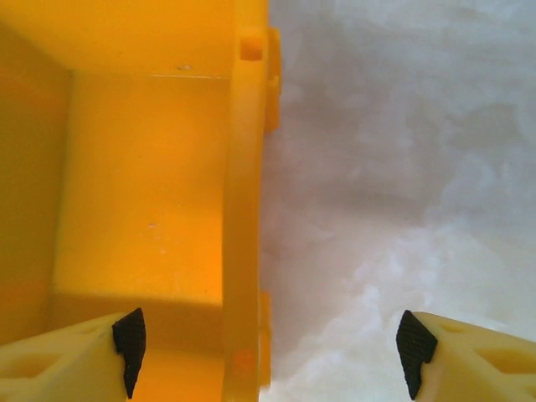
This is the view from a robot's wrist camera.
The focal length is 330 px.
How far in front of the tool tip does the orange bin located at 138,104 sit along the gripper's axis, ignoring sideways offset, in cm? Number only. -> 11.1
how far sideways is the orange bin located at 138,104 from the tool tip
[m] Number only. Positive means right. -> -0.069
